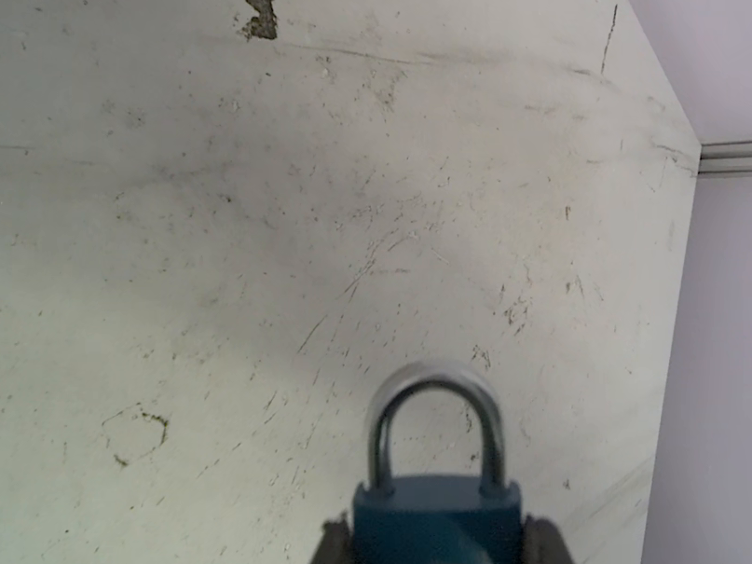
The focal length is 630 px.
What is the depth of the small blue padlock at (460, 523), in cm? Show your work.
True span ≈ 2.4 cm
Edge pixels: (353, 523), (522, 523)
Span in the image = 522 − 353 = 169 px
Depth = focal length × true span / span in the image = 630 × 2.4 / 169 = 8.9 cm
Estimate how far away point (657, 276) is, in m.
0.656
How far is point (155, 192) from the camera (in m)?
0.240
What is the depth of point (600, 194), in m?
0.550
